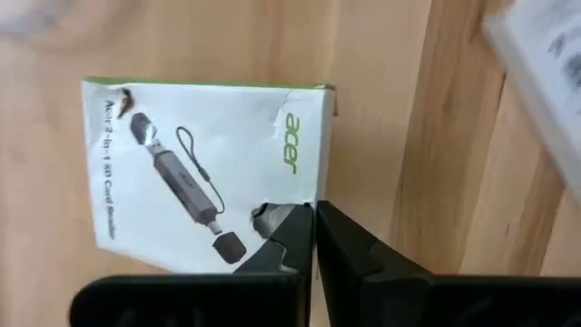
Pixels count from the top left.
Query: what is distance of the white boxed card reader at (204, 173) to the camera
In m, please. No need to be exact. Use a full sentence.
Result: The distance between the lens and the white boxed card reader at (204, 173) is 0.12 metres.
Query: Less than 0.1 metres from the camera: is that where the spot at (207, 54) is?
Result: Nope
